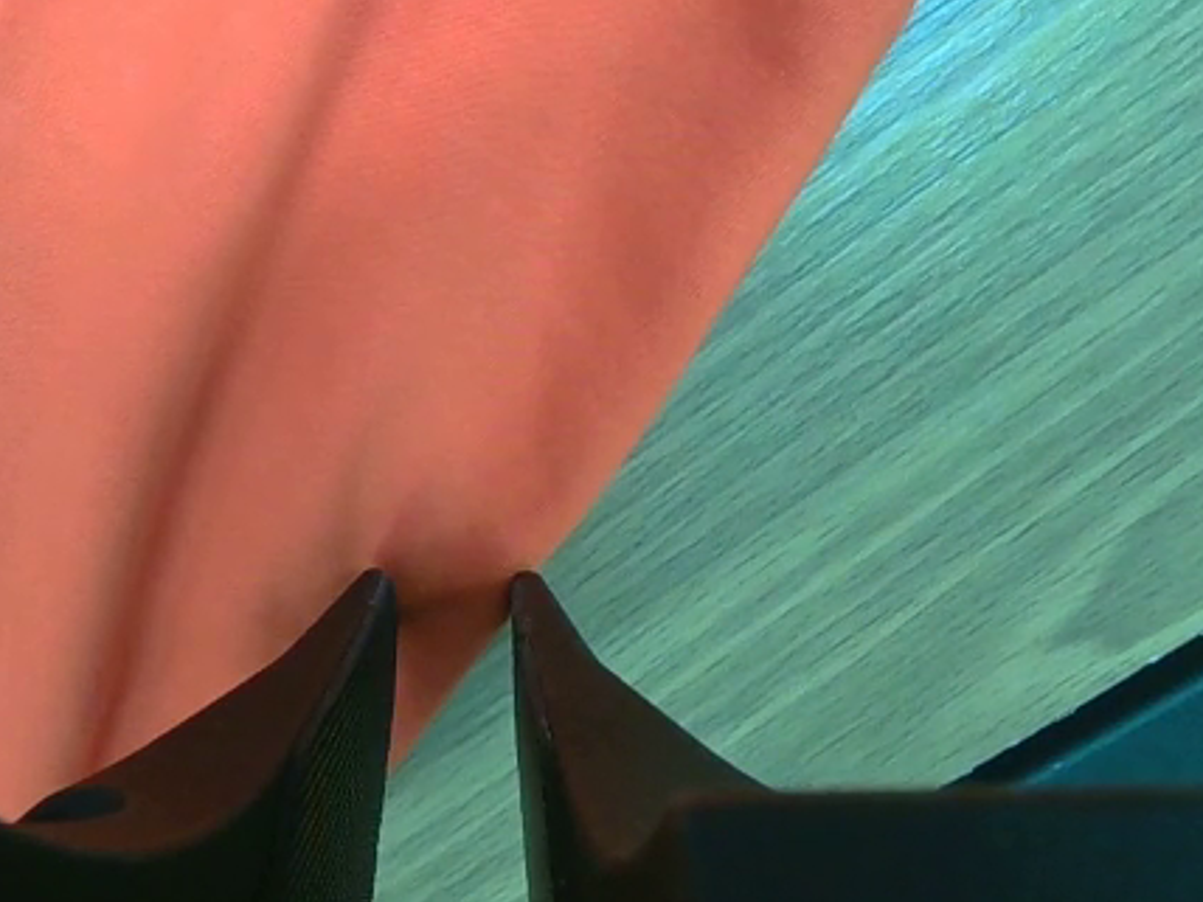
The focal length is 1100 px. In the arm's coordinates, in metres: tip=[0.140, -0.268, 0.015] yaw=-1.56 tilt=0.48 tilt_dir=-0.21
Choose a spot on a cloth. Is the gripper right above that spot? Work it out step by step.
Cloth: at (158, 206)
Spot straight below the gripper: (445, 590)
Gap right in the picture ≈ -0.031 m
Gap up in the picture ≈ 0.054 m
Picture right, in the arm's axes = (cos(yaw), sin(yaw)) = (cos(-1.56), sin(-1.56)) = (0.011, -1.000)
Picture up, in the arm's axes = (-sin(yaw), cos(yaw)) = (1.000, 0.011)
Move = gap right * picture right + gap up * picture up = -0.031 * (0.011, -1.000) + 0.054 * (1.000, 0.011) = (0.054, 0.032) m
Goal = tip + move = (0.140, -0.268) + (0.054, 0.032) = (0.194, -0.236) m
Length of the move = sqrt(0.054^2 + 0.032^2) = 0.063 m
Lined up (within 0.02 m)? 0.063 >= 0.02, so no
